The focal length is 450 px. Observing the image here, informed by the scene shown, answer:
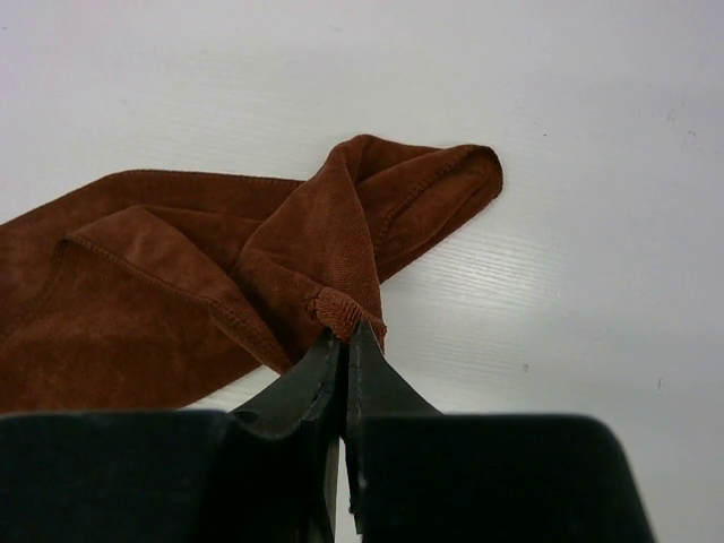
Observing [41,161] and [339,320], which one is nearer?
[339,320]

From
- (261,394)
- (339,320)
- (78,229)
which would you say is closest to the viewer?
(261,394)

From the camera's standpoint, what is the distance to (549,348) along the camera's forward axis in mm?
299

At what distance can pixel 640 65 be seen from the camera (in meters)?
0.31

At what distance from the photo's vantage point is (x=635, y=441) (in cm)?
29.6

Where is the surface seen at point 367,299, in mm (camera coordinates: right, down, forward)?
(1, 11, 206)

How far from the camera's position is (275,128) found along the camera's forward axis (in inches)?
12.16

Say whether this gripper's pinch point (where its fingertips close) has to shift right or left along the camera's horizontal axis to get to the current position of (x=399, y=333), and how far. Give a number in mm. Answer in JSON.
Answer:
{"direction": "right", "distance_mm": 29}

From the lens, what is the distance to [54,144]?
312 mm

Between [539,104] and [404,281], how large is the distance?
0.15 metres

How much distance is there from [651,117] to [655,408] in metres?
0.20

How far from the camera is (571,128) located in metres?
0.30

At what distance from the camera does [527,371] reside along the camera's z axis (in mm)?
299

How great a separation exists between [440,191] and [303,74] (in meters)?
0.13

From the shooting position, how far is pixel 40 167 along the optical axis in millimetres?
312

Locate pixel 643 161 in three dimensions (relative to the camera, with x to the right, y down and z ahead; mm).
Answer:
(191, -78, 303)

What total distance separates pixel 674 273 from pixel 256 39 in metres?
0.33

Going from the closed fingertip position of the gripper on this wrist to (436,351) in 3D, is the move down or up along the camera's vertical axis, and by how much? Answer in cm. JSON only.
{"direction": "down", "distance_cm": 3.2}

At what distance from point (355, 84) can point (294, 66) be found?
0.04m

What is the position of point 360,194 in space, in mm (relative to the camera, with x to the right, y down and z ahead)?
(-3, -51, 285)

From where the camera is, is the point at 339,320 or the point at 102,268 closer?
the point at 339,320

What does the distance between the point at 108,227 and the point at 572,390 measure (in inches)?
12.80

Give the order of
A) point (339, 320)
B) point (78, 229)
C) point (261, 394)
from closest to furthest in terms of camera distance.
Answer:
point (261, 394) < point (339, 320) < point (78, 229)

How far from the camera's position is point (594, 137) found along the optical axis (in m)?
0.30

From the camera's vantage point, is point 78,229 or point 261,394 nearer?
point 261,394

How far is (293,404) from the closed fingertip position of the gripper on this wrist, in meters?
0.07

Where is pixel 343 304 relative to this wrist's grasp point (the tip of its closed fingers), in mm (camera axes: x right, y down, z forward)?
(-2, -9, -1)
